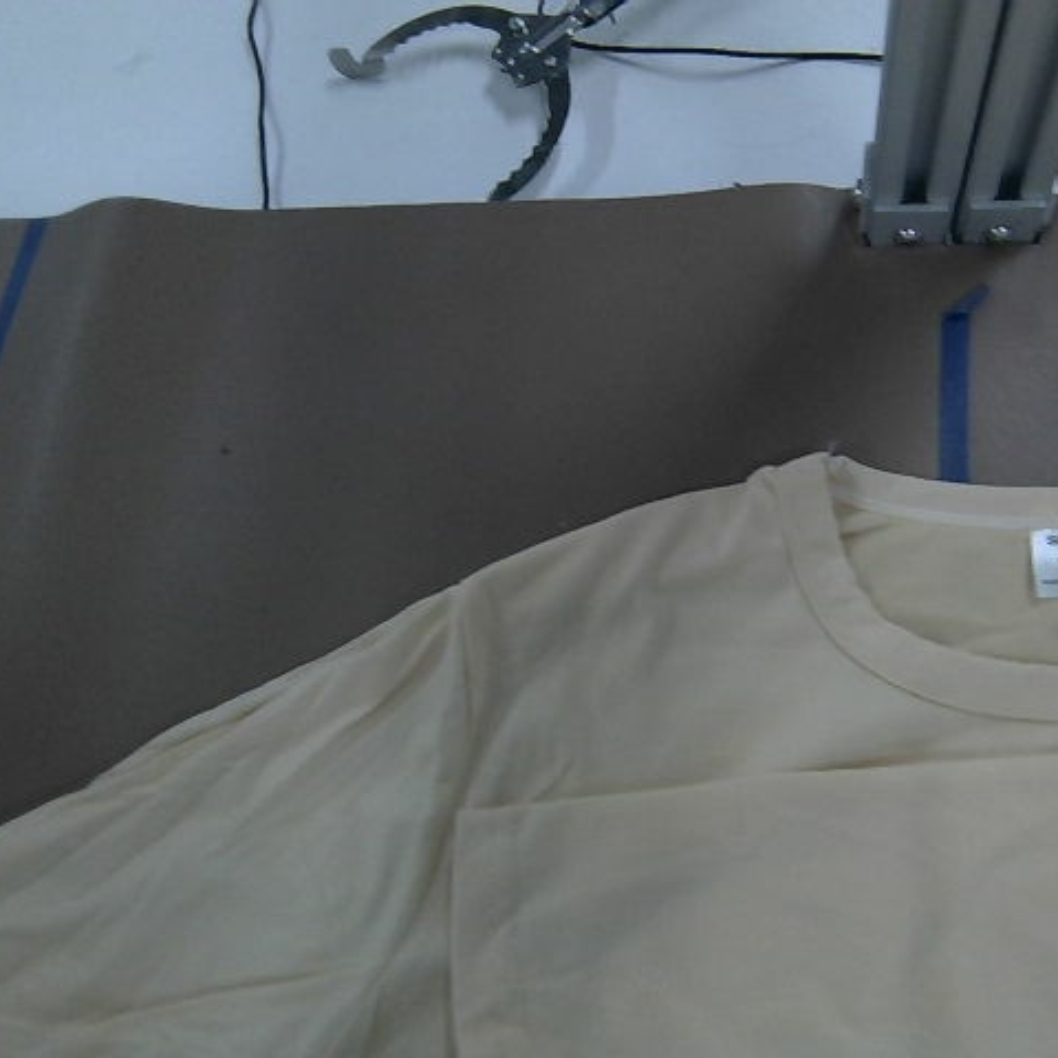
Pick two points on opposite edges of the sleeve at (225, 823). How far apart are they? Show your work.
Actual size ≈ 15.7 cm
Edge pixels: (9, 823), (450, 823)
Size in pixels = 450 − 9 = 441 px
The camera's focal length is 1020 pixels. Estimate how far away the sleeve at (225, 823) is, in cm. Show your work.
Depth = focal length × actual size / size in pixels = 1020 × 15.7 / 441 = 36.3 cm
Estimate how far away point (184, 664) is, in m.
0.373
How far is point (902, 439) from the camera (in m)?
0.363
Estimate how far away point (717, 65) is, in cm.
57.5
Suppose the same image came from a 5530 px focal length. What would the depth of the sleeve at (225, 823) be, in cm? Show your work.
Depth = focal length × actual size / size in pixels = 5530 × 15.7 / 441 = 196.9 cm
